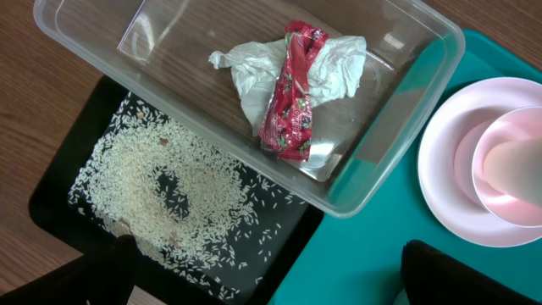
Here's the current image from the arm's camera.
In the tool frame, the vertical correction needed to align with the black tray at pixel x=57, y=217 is 13 centimetres down.
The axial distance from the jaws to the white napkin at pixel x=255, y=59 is 20 centimetres.
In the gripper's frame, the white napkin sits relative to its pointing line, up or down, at 4 centimetres up.
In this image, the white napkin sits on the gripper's left.
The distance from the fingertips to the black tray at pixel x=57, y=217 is 33 centimetres.
